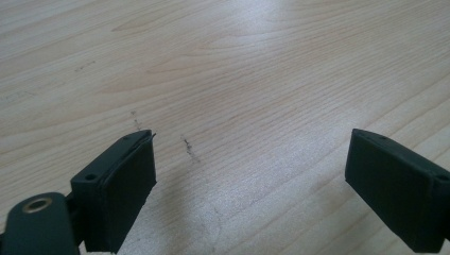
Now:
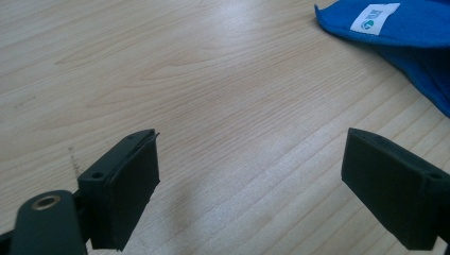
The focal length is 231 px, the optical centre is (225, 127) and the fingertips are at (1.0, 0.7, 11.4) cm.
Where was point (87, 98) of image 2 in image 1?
[147, 64]
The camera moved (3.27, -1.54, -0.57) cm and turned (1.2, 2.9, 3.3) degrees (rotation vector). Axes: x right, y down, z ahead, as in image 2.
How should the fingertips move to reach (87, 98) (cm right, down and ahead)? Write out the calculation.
Same point in image 1: (147, 64)
Lens distortion: small
Without the rotation = (147, 64) rotated by (-1.2, -2.9, -3.3) degrees = (131, 73)
Disparity in x = 131 - 87 = 44 px
Pixels from centre = 131 - 225 = -94 px
Depth = (focal length * move right - pixels from centre * move ahead) / disparity = (231 * 3.27 - (-94) * (-0.57)) / 44 = (755.37 - 53.58) / 44 = 701.79 / 44 = 15.9 cm
Right of the camera = (x - centre x) * depth / focal length = (87 - 225) * 15.9 / 231 = -9.5 cm
Down from the camera = (y - centre y) * depth / focal length = (98 - 127) * 15.9 / 231 = -2.0 cm
Offset = (right, down, depth) - fingertips = (-9.5, -2.0, 15.9) - (1.0, 0.7, 11.4) = (-10.5, -2.7, 4.5) cm
Would closing now pinch that exact spot? no
